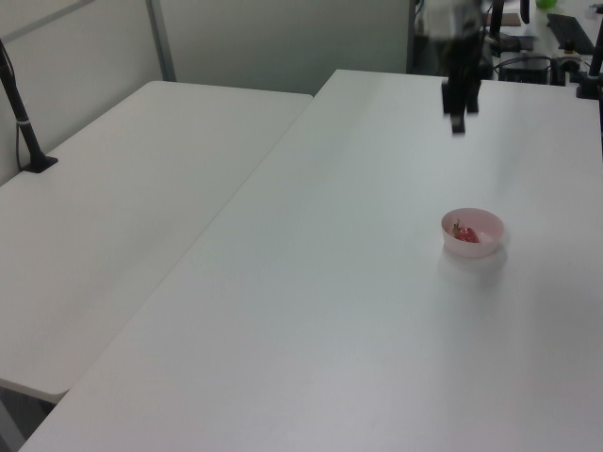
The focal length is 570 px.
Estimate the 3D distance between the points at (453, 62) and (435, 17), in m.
0.078
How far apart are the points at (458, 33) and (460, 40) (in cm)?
1.1
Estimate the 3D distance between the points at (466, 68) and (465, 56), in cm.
4.0
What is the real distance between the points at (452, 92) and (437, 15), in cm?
12.3
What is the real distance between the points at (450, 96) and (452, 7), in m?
0.136
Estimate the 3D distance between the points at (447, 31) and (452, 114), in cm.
13.1
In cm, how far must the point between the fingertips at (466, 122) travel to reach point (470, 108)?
4.4
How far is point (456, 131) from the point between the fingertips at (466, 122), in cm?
5.8
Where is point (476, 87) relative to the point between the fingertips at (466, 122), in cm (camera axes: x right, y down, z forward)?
1.4, -6.2, -0.9
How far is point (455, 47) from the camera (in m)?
0.923
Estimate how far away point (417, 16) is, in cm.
99.2
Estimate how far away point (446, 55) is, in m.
0.938
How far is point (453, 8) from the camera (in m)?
0.886
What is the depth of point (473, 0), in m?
0.884
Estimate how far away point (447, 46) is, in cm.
92.9
